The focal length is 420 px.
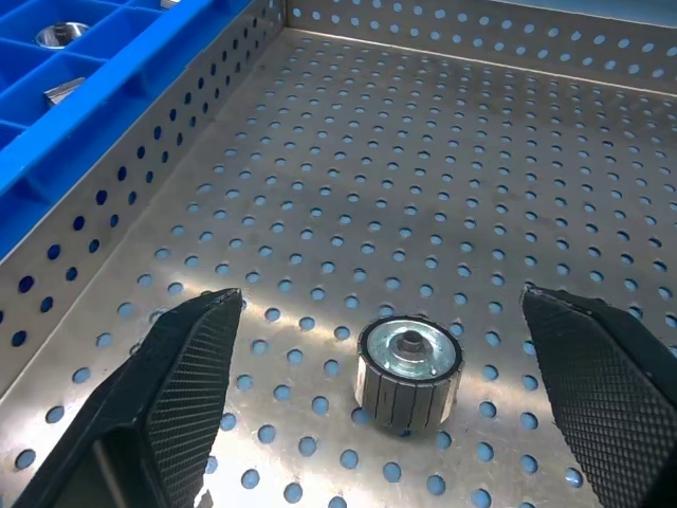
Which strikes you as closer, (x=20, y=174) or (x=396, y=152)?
(x=20, y=174)

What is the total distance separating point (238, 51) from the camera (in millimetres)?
351

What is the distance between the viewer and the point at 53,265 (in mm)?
212

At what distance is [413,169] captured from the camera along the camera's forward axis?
0.303 meters

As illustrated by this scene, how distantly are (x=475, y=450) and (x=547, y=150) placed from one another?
0.238 meters

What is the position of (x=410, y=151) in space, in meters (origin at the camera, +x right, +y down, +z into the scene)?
(0.058, -0.077, 0.315)

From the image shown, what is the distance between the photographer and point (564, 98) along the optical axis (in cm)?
36.3

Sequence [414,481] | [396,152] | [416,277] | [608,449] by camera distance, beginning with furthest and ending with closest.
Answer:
1. [396,152]
2. [416,277]
3. [414,481]
4. [608,449]

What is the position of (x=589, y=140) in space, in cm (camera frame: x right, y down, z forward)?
(20.5, -9.1, 33.1)

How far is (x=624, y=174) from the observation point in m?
0.309

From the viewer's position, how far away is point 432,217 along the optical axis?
0.905 feet

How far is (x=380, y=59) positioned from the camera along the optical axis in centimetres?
39.0

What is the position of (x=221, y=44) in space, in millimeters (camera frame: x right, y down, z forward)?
(-89, -166, 328)

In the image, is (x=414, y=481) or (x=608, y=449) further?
(x=414, y=481)

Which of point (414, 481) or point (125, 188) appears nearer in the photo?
point (414, 481)

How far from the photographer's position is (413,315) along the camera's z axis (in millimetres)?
229

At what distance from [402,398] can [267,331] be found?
0.269 feet

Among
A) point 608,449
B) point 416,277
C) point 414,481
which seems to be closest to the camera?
point 608,449

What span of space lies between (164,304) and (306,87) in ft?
0.742

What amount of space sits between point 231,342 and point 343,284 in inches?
5.86

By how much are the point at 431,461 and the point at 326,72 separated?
0.321 m

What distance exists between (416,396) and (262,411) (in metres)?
0.073

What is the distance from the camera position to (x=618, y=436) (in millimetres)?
68
